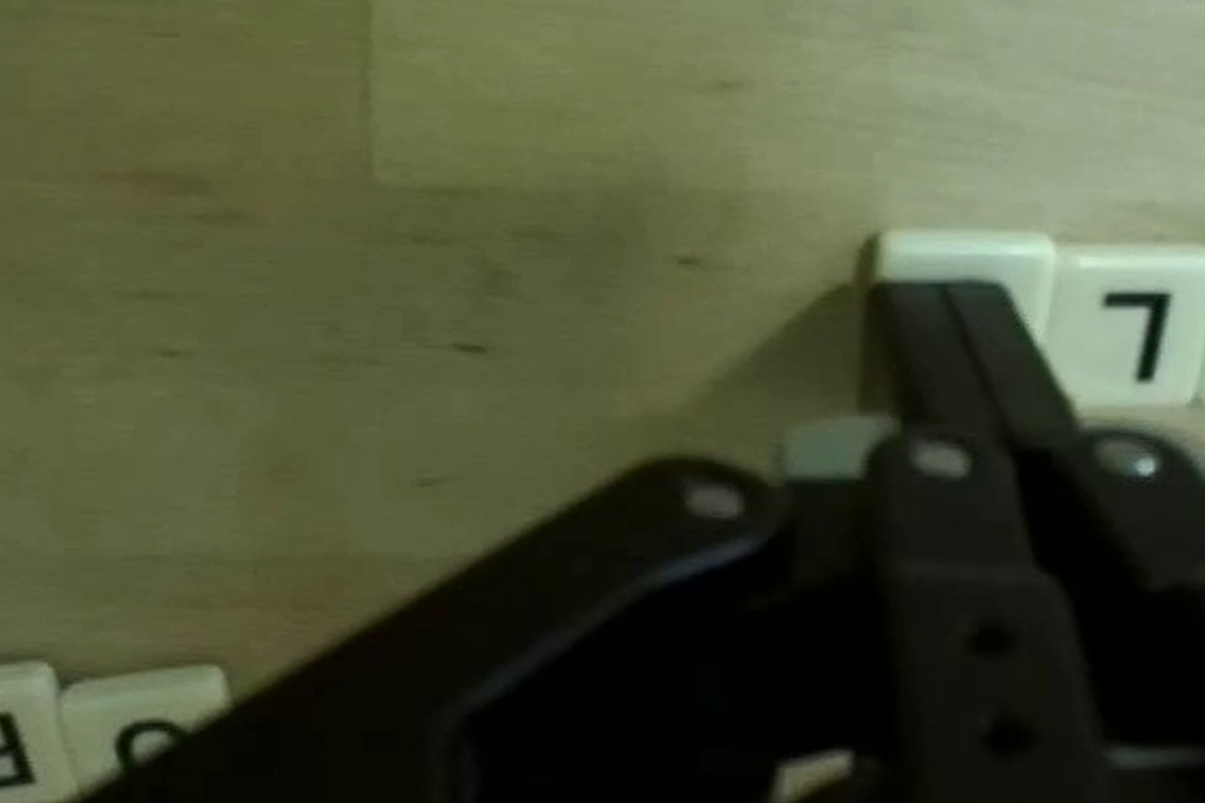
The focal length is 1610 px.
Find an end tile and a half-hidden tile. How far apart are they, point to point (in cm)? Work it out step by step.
End tile: pixel (966, 256), depth ≈ 16.9 cm
Half-hidden tile: pixel (133, 711), depth ≈ 18.4 cm
Gap in the image plane ≈ 10.6 cm
Depth gap = 18.4 - 16.9 = 1.5 cm
Total distance = sqrt(gap in the image plane^2 + depth gap^2) = sqrt(10.6^2 + 1.5^2) = 10.7 cm
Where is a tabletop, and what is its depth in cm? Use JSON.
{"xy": [581, 67], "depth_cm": 15.9}
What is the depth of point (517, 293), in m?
0.169
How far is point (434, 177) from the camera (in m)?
0.162
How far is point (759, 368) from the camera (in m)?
0.176
